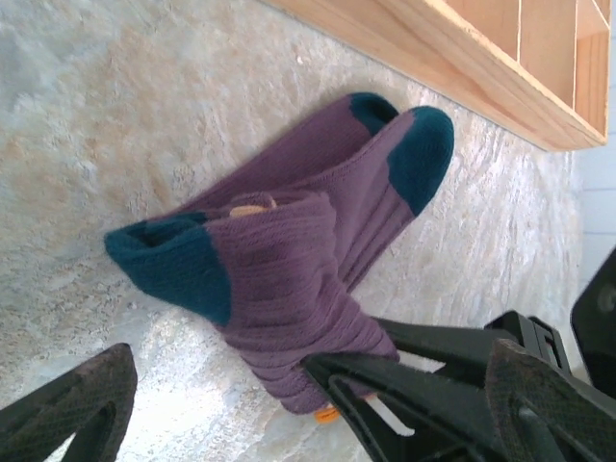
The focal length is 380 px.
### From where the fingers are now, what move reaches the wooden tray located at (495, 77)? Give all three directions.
Right: 11.2 centimetres, up: 5.2 centimetres, forward: 17.5 centimetres.

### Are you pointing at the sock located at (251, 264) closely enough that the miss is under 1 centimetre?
No.

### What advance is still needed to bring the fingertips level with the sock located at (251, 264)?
3.0 centimetres.

